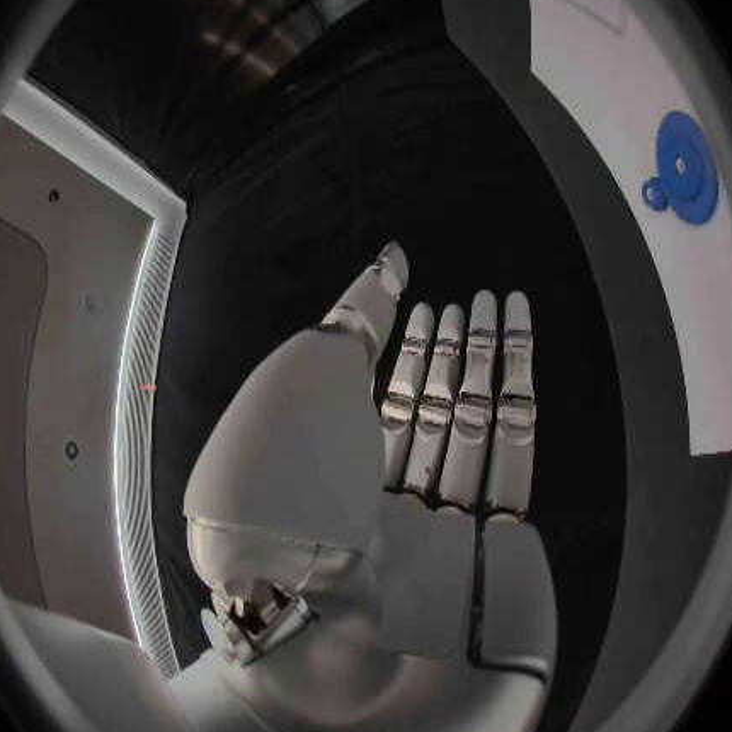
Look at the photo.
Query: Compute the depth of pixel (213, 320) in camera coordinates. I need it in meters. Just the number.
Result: 0.922
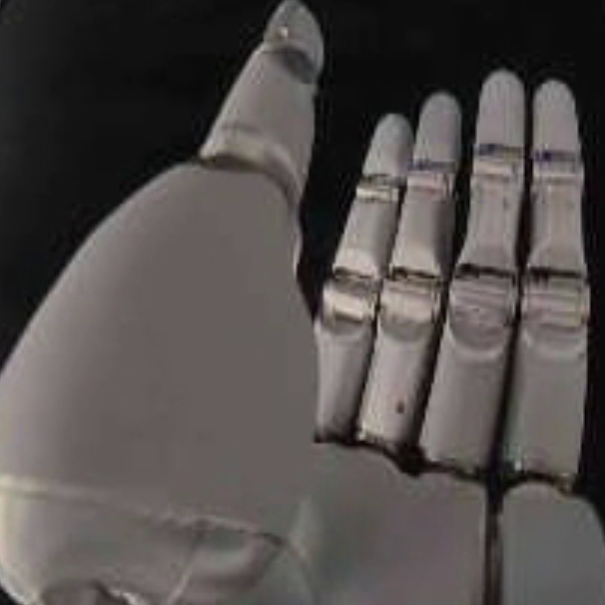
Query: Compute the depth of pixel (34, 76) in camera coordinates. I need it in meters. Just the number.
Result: 1.002
